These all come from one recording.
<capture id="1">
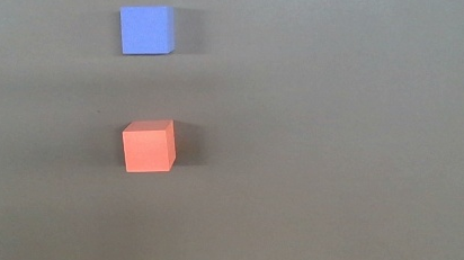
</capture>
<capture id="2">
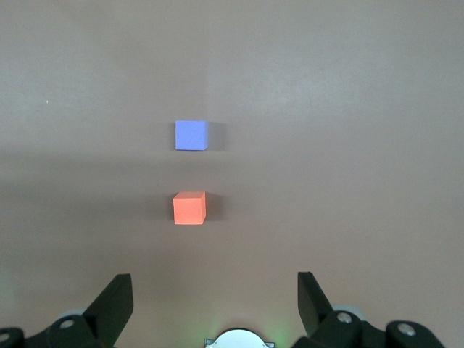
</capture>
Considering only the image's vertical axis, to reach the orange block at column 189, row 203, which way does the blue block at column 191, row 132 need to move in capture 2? down
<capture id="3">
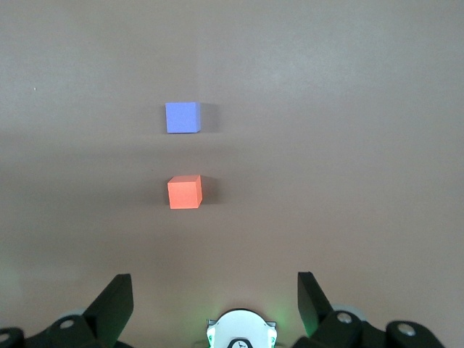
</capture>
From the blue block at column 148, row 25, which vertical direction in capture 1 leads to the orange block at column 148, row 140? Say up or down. down
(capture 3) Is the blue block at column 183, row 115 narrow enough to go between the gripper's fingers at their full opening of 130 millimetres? Yep
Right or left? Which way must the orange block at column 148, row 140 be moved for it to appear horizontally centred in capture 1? right
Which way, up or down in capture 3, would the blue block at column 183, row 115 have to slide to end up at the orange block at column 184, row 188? down
